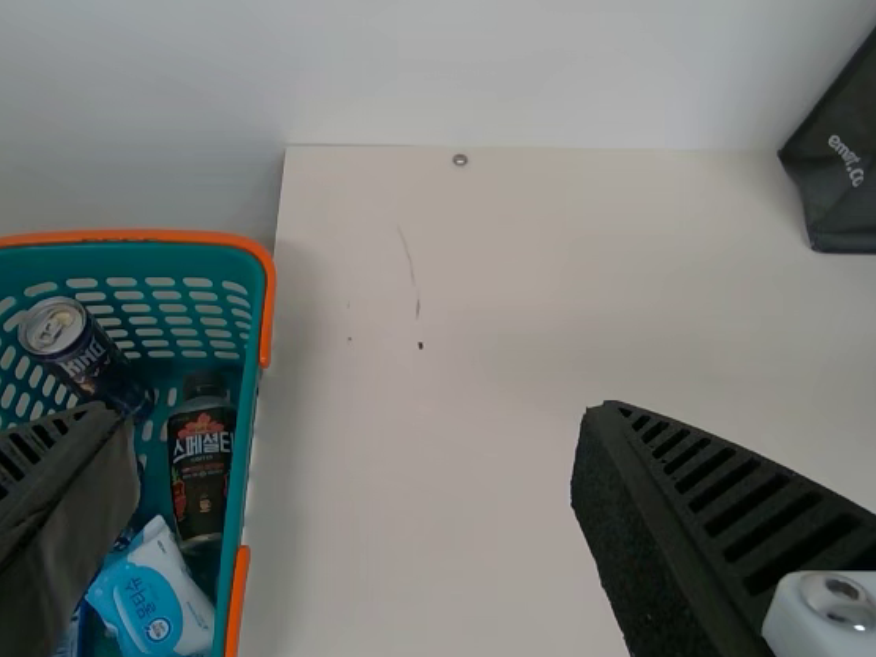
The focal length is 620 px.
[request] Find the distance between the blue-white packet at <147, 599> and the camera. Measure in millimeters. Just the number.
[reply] 488
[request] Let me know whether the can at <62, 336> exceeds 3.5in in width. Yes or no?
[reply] No
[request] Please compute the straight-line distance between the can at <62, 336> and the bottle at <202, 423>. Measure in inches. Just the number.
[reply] 5.2
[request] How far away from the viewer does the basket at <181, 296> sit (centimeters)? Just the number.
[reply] 54.8
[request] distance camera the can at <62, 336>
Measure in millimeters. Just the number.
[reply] 489
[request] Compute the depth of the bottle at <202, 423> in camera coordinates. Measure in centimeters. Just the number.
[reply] 54.3
